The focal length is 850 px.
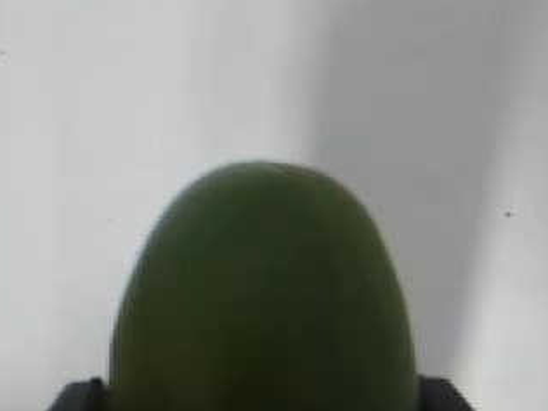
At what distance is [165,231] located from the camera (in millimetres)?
109

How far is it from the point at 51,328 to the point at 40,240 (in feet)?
0.08

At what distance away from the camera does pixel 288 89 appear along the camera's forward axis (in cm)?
20.7

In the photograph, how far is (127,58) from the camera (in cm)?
21.5

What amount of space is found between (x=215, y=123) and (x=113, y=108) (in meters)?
0.03

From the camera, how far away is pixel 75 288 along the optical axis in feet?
0.75

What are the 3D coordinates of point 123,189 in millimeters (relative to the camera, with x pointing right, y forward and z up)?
(-39, 221, 4)

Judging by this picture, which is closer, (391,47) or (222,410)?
(222,410)

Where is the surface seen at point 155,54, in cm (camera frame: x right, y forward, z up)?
(-2.9, 21.3, 3.7)

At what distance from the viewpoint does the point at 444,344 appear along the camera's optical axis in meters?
0.21

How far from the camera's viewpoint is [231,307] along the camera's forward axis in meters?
0.10

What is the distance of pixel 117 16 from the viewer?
0.702ft

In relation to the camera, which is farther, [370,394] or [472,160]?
[472,160]

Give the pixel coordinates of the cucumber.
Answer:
(260,269)

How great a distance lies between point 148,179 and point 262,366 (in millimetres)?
129

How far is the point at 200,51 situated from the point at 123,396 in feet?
0.40

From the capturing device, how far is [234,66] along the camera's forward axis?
20.9cm
